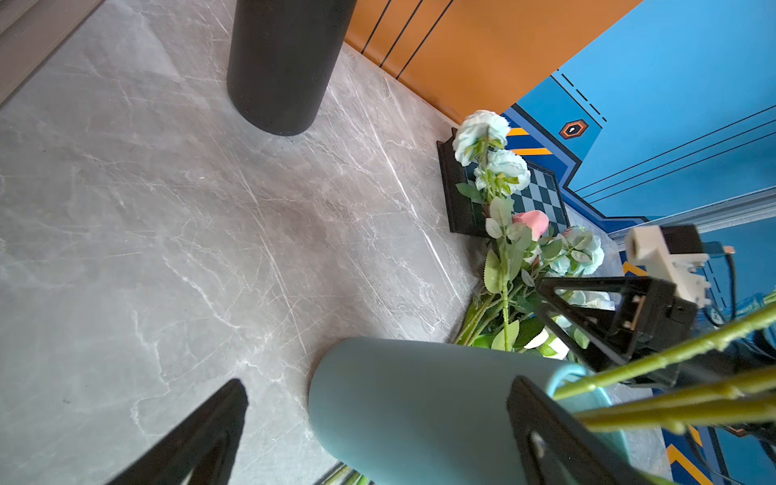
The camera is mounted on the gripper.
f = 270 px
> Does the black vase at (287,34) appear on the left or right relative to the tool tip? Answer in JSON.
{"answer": "left"}
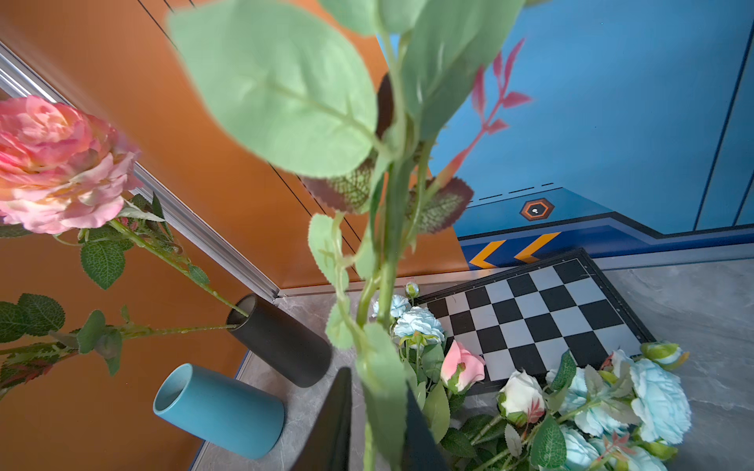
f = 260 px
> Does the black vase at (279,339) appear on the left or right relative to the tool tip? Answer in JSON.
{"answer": "left"}
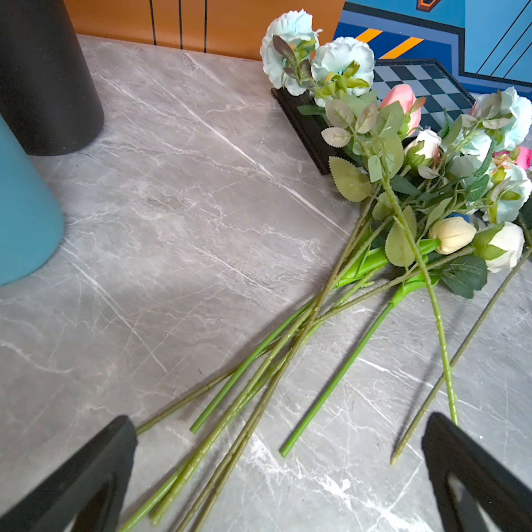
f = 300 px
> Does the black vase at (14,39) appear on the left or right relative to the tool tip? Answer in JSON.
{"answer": "left"}
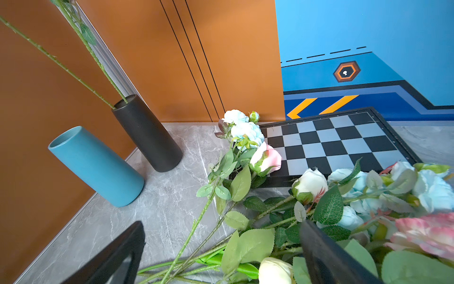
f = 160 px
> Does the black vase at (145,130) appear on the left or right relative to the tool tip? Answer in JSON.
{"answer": "left"}
